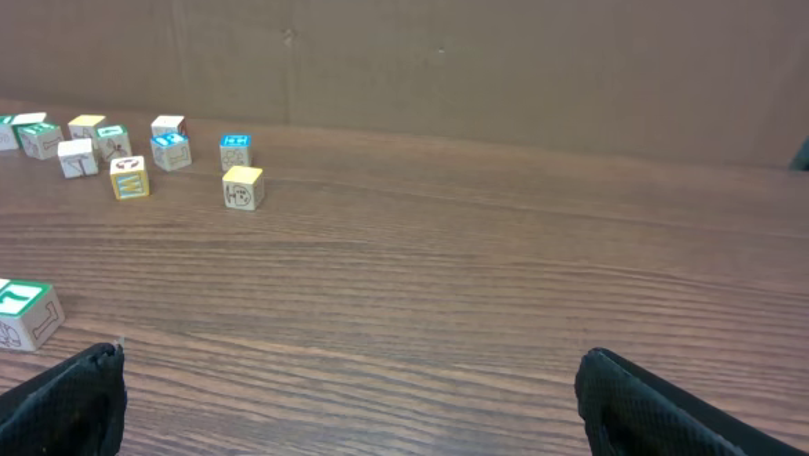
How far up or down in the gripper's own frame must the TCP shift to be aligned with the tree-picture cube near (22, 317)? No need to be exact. Down: 0.10 m.
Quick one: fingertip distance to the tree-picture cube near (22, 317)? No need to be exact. 0.27 m.
